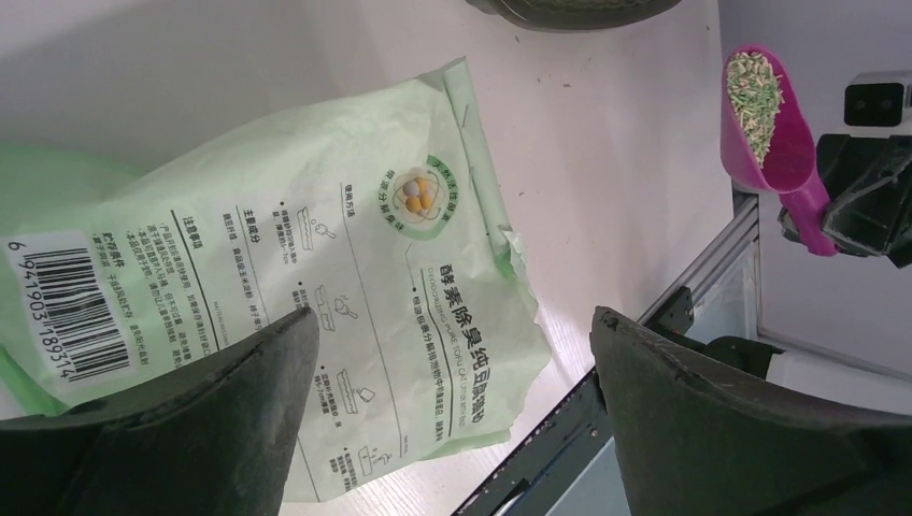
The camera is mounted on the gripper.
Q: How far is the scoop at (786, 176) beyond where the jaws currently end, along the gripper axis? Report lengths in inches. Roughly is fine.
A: 7 inches.
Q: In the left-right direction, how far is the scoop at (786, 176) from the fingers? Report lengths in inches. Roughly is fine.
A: Right: 9 inches.
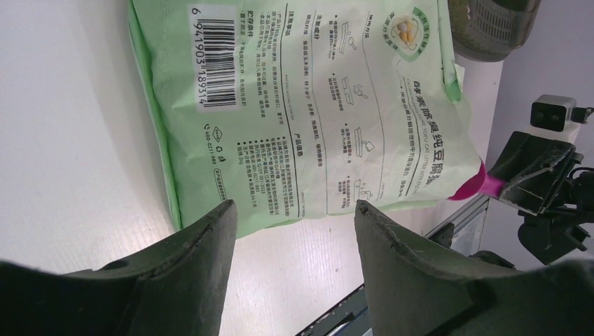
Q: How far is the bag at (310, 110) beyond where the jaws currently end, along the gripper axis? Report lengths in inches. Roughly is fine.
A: 5 inches.
